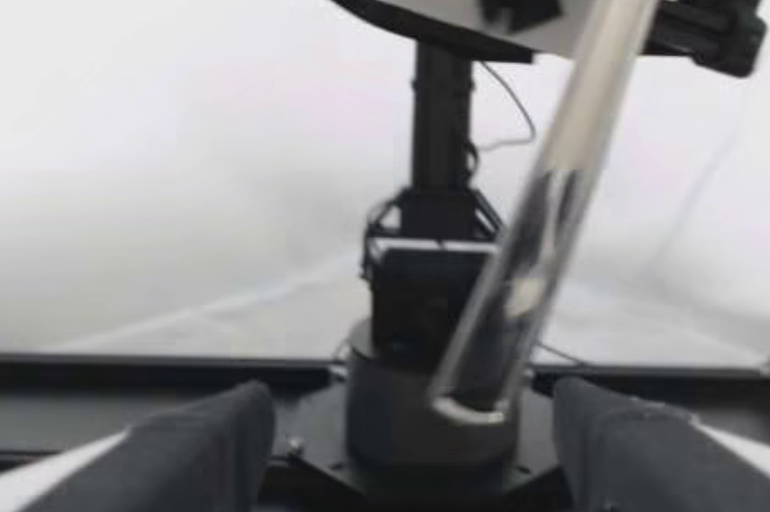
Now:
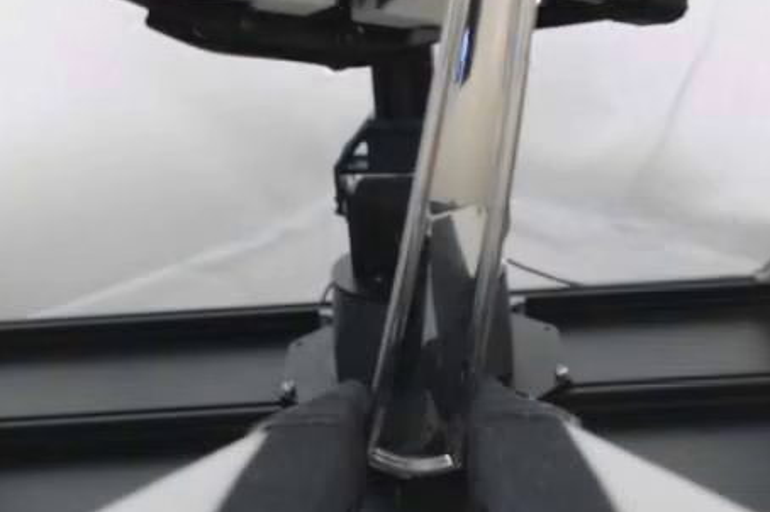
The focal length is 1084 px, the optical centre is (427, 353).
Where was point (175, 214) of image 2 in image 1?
[195, 261]
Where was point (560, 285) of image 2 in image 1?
[569, 362]
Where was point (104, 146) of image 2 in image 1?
[132, 190]
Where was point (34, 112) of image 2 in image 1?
[68, 153]
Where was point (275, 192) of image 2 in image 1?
[295, 248]
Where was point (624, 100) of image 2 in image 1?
[643, 188]
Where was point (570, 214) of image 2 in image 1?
[582, 293]
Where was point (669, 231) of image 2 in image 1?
[677, 318]
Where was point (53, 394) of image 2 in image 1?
[62, 430]
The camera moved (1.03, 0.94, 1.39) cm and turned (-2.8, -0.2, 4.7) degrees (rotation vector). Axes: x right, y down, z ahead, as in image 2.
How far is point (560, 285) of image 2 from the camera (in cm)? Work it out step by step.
In image 1: (569, 362)
Lens distortion: small
With the camera's turn undone = (569, 362) rotated by (2.8, 0.2, -4.7) degrees = (571, 297)
Shift in y = 297 - 285 = 12 px
Pixels from centre = 297 - 353 = -56 px
Depth = (focal length * move down - pixels from centre * move ahead) / shift = (1084 * 0.94 - (-56) * 1.39) / 12 = (1018.96 - (-77.84)) / 12 = 1096.8 / 12 = 91.4 cm
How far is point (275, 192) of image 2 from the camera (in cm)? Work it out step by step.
In image 1: (295, 248)
Lens distortion: small
With the camera's turn undone = (295, 248) rotated by (2.8, 0.2, -4.7) degrees = (288, 205)
Shift in x = 288 - 275 = 13 px
Pixels from centre = 288 - 427 = -139 px
Depth = (focal length * move right - pixels from centre * move ahead) / shift = (1084 * 1.03 - (-139) * 1.39) / 13 = (1116.52 - (-193.21)) / 13 = 1309.73 / 13 = 100.7 cm
